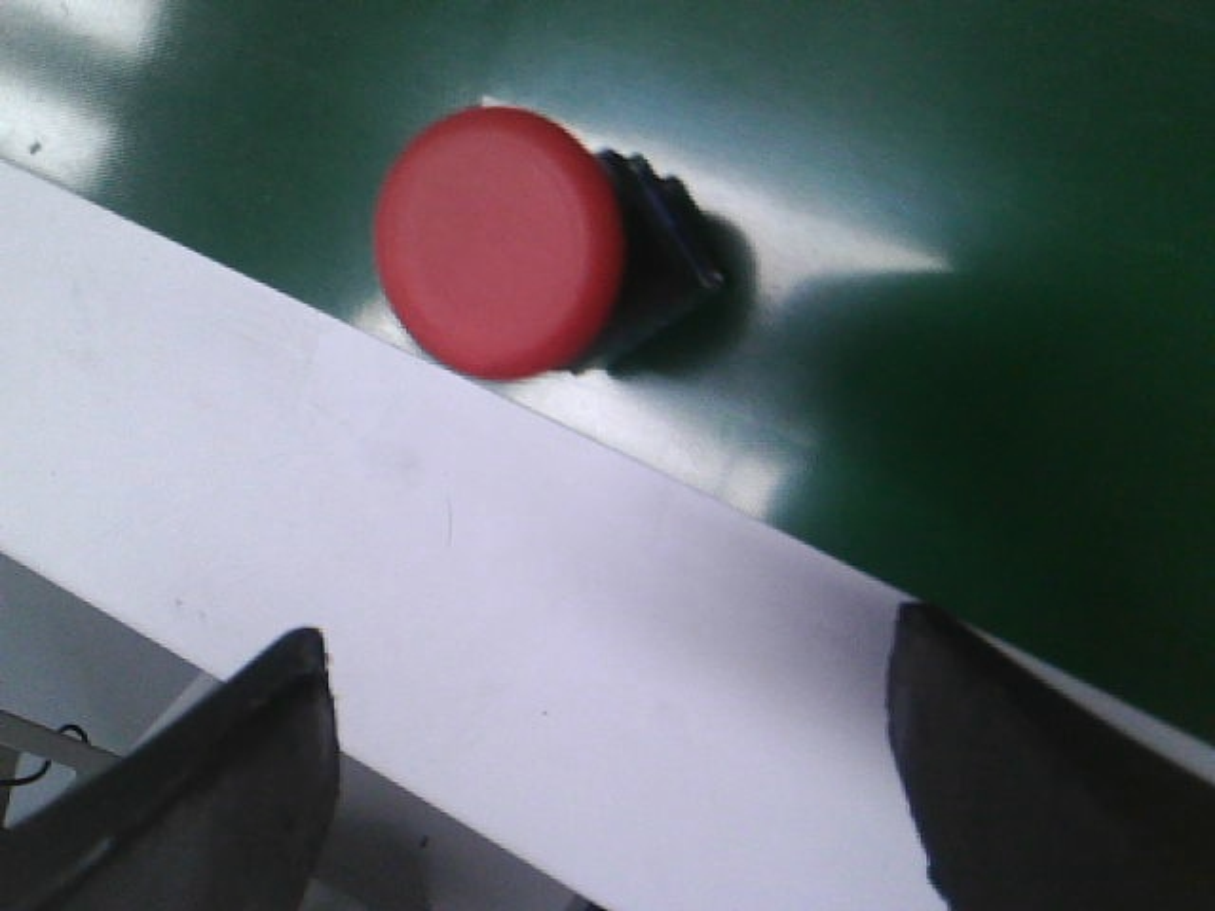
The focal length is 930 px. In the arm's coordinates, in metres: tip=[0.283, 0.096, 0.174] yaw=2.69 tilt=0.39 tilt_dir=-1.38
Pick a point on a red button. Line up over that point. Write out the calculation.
Red button: at (500, 236)
Spot straight below the gripper: (753, 512)
Error right in the picture ≈ -0.019 m
Error up in the picture ≈ 0.059 m
Picture right, in the arm's axes = (cos(yaw), sin(yaw)) = (cos(2.69), sin(2.69)) = (-0.900, 0.436)
Picture up, in the arm's axes = (-sin(yaw), cos(yaw)) = (-0.436, -0.900)
Move = error right × picture right + error up × picture up = -0.019 × (-0.900, 0.436) + 0.059 × (-0.436, -0.900) = (-0.009, -0.061) m
New position = tip + move = (0.283, 0.096) + (-0.009, -0.061) = (0.274, 0.035) m
Length of the move = √((-0.009)² + (-0.061)²) = 0.062 m
Already lined up (within 0.02 m)? 0.062 ≥ 0.02, so no
